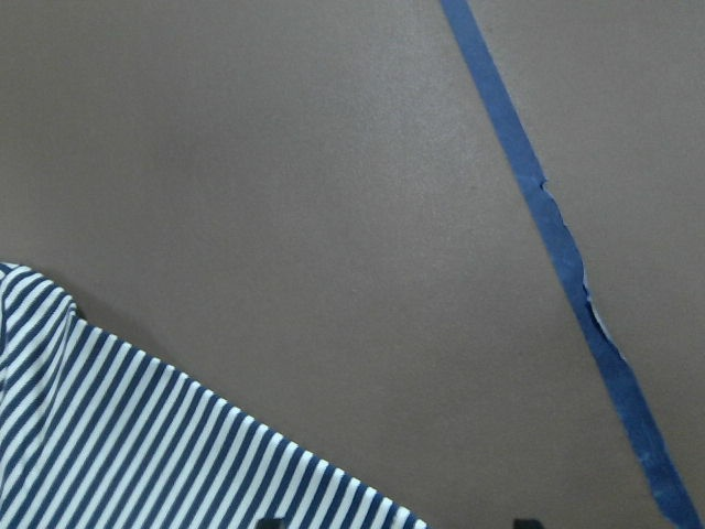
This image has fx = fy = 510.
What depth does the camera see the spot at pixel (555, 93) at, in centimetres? The camera sees the spot at pixel (555, 93) at a depth of 19.6 cm.
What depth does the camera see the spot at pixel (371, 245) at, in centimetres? The camera sees the spot at pixel (371, 245) at a depth of 19.5 cm.
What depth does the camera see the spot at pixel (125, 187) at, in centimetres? The camera sees the spot at pixel (125, 187) at a depth of 21.8 cm.
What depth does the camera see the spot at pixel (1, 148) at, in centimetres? The camera sees the spot at pixel (1, 148) at a depth of 23.3 cm.
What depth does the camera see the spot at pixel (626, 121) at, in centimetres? The camera sees the spot at pixel (626, 121) at a depth of 18.9 cm.
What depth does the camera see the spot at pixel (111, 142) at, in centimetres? The camera sees the spot at pixel (111, 142) at a depth of 22.4 cm.
